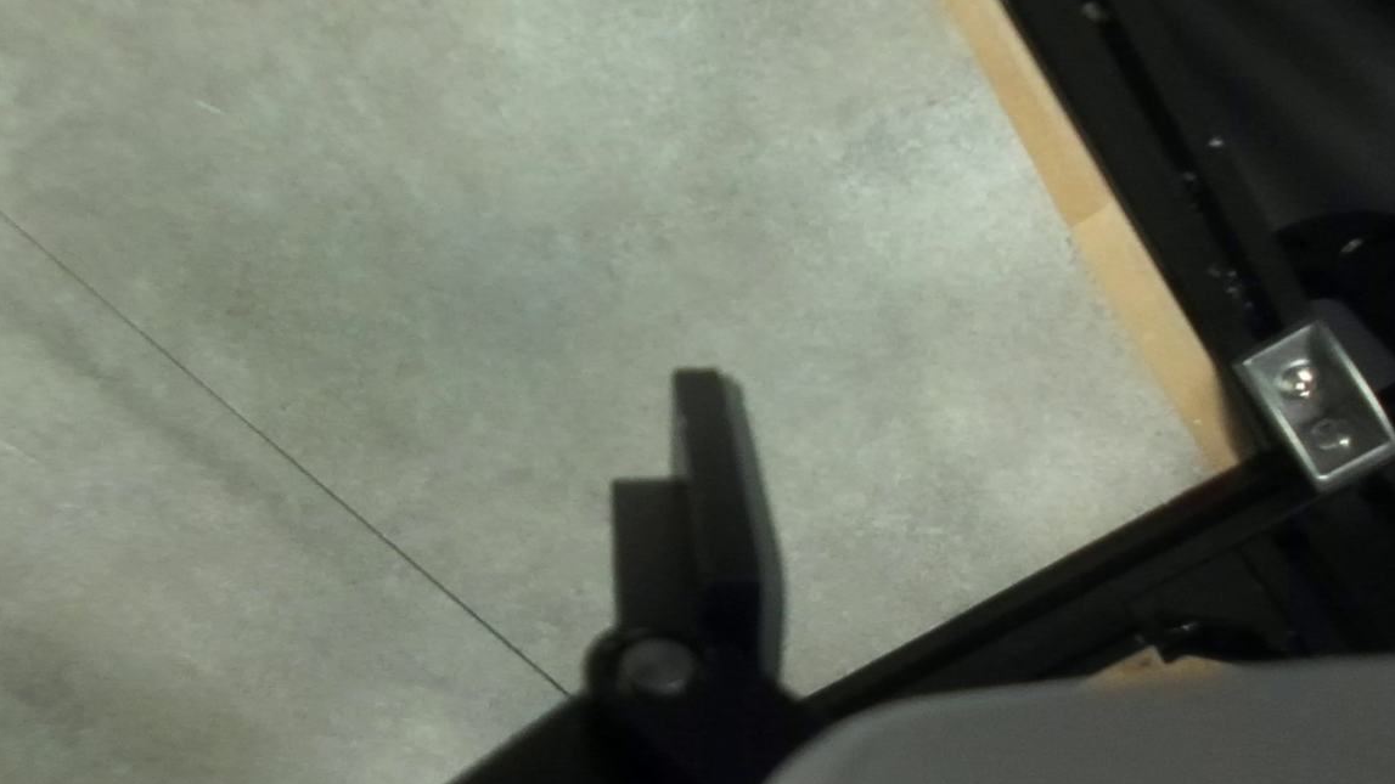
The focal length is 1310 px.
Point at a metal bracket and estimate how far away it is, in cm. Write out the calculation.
Pixel: (1299, 371)
Endpoints: (1275, 338), (1363, 472)
Size in pixels = √((1363 - 1275)² + (472 - 338)²) = 160 px
Physical size ≈ 3.4 cm
Depth = focal length × physical size / size in pixels = 1310 × 3.4 / 160 = 27.8 cm
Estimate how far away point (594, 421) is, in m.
0.284
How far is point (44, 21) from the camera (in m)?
0.230
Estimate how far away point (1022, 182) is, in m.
0.257
